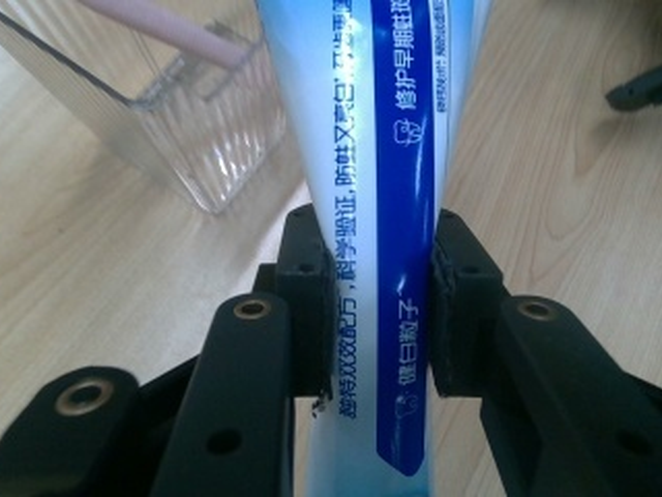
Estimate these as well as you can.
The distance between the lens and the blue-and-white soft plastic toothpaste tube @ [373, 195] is 87 mm.
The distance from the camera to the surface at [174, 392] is 71 mm.
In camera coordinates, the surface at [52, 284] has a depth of 220 mm.
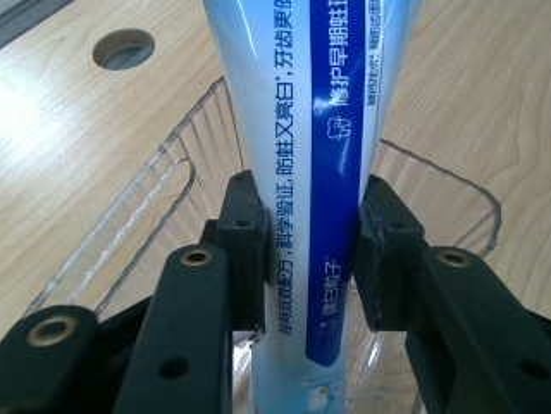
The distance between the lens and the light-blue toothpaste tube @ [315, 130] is 84 mm.
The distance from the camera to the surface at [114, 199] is 229 mm.
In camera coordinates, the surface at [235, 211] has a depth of 87 mm.
